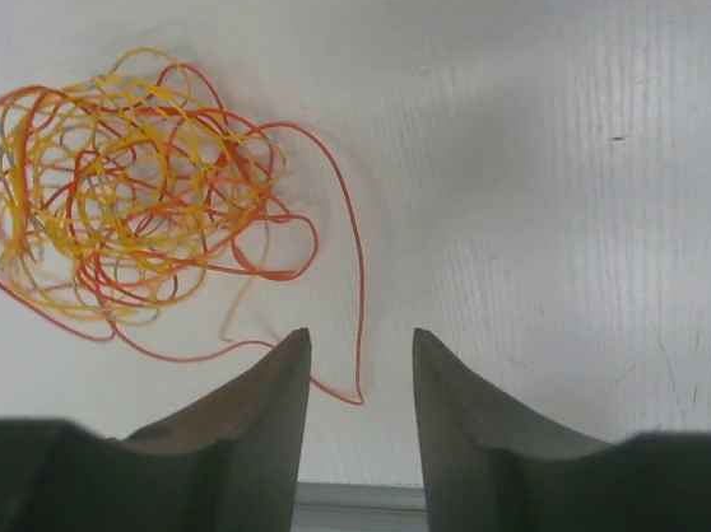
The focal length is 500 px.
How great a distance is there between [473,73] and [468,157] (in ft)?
0.12

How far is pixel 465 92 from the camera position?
0.22m

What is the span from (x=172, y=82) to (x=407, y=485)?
0.886 feet

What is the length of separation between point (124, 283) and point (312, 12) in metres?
0.19

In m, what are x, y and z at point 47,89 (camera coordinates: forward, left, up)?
(0.273, 0.167, 0.096)

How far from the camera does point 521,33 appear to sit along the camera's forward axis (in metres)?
0.21

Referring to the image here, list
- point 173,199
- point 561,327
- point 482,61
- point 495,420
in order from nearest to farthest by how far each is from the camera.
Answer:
1. point 495,420
2. point 482,61
3. point 561,327
4. point 173,199

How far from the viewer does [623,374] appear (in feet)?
0.78

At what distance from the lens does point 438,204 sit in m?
0.24

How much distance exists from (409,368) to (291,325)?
7.3 centimetres

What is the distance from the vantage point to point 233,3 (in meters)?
0.24

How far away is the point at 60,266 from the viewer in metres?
0.32

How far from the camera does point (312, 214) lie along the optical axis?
26.2 centimetres

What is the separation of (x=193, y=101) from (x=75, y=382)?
228 mm

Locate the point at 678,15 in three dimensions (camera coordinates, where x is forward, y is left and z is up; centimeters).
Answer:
(19.1, -12.5, 9.6)

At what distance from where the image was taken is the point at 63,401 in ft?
1.20

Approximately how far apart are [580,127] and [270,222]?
0.516ft

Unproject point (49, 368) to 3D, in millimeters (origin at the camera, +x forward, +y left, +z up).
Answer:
(358, 222, -74)

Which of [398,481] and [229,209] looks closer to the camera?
[229,209]

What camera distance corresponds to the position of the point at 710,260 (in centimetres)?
21.3

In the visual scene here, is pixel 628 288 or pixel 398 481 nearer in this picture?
pixel 628 288

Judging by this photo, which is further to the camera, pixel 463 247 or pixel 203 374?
pixel 203 374

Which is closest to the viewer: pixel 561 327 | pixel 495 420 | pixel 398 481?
pixel 495 420
